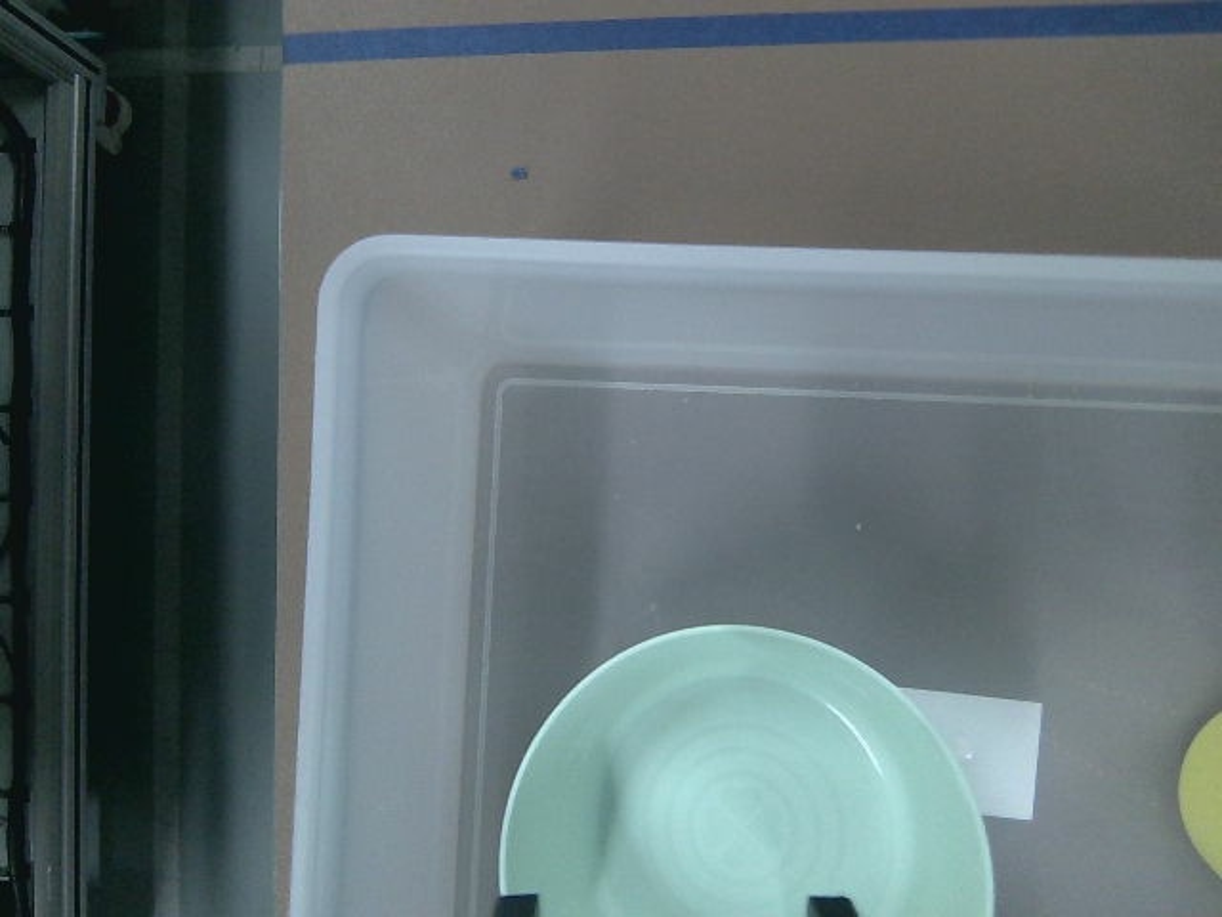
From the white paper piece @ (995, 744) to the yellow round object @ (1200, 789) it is 2.3 in.
